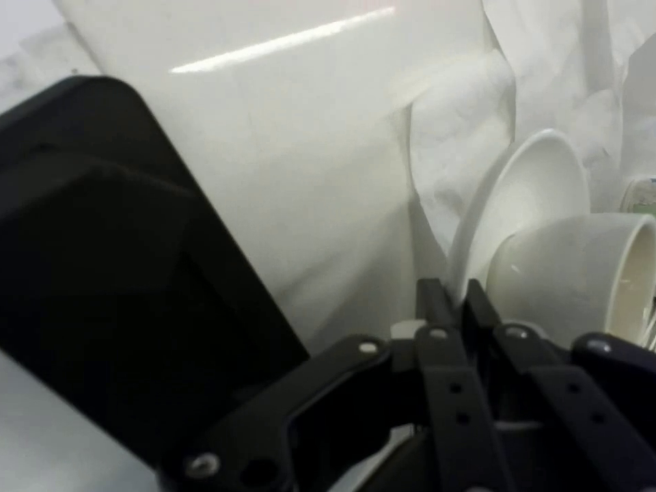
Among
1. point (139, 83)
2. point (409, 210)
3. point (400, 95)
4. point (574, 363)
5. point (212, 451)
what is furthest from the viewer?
point (409, 210)

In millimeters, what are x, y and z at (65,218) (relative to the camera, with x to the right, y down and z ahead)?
(-45, -5, 89)

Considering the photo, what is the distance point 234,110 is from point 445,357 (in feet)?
0.342

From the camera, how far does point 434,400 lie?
0.093 m

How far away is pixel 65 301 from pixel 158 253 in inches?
1.67

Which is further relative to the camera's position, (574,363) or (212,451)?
(574,363)

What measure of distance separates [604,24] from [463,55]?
6.36 inches

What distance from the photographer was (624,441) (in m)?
0.078

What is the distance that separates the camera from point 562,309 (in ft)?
0.545

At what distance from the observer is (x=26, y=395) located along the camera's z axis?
0.455ft

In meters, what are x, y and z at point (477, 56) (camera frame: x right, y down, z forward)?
(0.076, -0.096, 0.251)

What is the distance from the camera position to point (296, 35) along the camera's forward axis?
17.5 cm

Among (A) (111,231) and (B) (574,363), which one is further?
(B) (574,363)

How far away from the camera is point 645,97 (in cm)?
44.6

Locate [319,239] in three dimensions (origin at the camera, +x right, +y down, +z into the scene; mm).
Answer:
(-3, -3, 207)

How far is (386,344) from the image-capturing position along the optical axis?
0.400 ft

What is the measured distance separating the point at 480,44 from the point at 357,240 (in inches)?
4.77

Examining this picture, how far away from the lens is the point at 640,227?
16.9 centimetres

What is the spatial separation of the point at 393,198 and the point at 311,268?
5.5 centimetres

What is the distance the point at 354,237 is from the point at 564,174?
9.2 centimetres

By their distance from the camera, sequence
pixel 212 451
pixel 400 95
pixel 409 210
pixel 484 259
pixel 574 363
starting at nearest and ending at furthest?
pixel 212 451, pixel 574 363, pixel 484 259, pixel 400 95, pixel 409 210

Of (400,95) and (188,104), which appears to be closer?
(188,104)

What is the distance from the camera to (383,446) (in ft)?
0.404
